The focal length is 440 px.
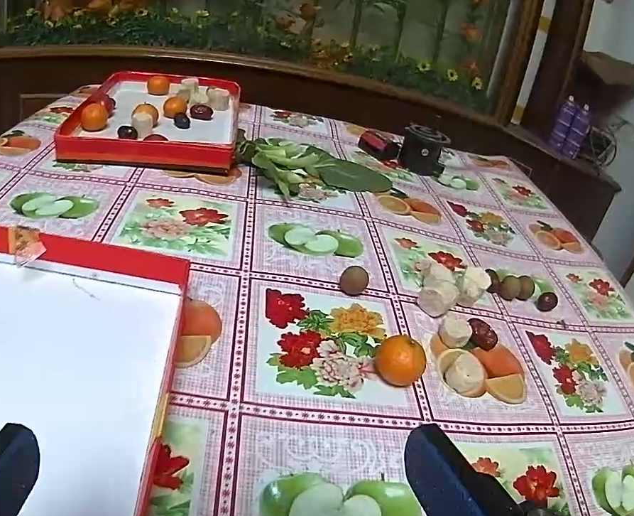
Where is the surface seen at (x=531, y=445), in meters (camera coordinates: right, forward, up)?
(0.156, 0.260, -0.122)

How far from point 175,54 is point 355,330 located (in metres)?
1.154

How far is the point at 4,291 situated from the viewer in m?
0.235

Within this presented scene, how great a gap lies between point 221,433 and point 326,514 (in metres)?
0.070

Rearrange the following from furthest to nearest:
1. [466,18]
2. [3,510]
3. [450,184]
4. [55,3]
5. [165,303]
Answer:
[466,18]
[55,3]
[450,184]
[165,303]
[3,510]

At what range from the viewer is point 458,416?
0.871 feet

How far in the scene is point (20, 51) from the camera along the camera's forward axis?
1022 mm

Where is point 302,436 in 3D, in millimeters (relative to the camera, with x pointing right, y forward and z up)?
(-5, 225, -96)

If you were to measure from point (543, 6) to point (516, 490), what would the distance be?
1.777 metres

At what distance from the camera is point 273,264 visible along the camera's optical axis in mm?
346

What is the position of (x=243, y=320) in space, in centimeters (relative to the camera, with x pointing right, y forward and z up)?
(-4.8, 28.7, -4.2)

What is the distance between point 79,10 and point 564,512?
152.5cm

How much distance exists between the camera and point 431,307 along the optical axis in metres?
0.341

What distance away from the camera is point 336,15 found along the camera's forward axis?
4.174ft

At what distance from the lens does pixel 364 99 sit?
1.320 meters

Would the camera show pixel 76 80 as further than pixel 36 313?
Yes

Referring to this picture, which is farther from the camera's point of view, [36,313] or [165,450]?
[36,313]

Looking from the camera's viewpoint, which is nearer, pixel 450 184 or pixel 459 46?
pixel 450 184

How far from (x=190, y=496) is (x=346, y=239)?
0.909 ft

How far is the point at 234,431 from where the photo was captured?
0.706 feet

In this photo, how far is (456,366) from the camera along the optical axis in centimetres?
28.5

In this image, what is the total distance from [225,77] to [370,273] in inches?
41.12

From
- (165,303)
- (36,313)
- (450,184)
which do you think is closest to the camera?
(36,313)
